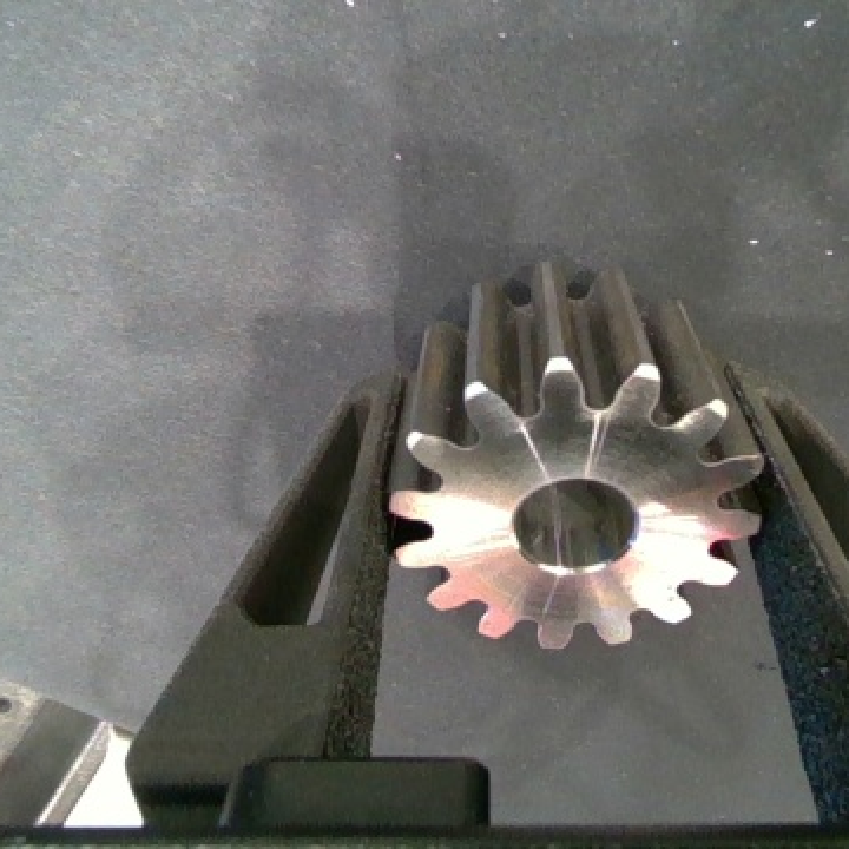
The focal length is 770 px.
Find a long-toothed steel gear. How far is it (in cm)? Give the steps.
Location: (581, 510)
Edges: (550, 648), (619, 274)
Apparent span = sqrt((619 - 550)^2 + (648 - 274)^2) = 380 px
True span: about 5.5 cm
Distance from the camera = focal length * true span / apparent span = 770 * 5.5 / 380 = 11.1 cm
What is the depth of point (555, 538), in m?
0.107
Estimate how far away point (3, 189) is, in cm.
12.1
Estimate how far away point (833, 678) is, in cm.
7.9
